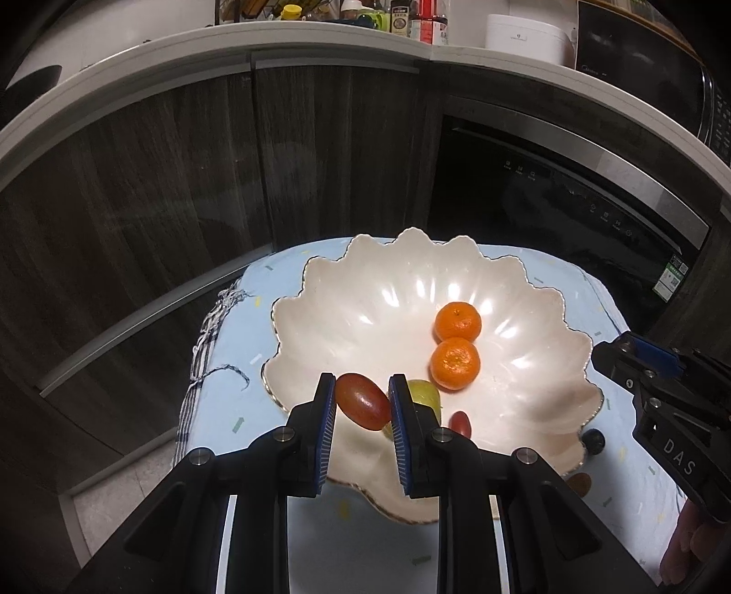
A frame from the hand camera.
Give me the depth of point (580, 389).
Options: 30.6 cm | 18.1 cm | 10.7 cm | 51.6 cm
18.1 cm
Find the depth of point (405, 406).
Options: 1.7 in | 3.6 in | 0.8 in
3.6 in
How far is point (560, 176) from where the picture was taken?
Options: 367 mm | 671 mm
367 mm
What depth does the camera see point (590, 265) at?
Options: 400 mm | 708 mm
400 mm
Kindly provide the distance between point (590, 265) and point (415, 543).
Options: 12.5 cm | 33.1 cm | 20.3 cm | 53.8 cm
53.8 cm
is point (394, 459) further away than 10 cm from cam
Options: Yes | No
Yes
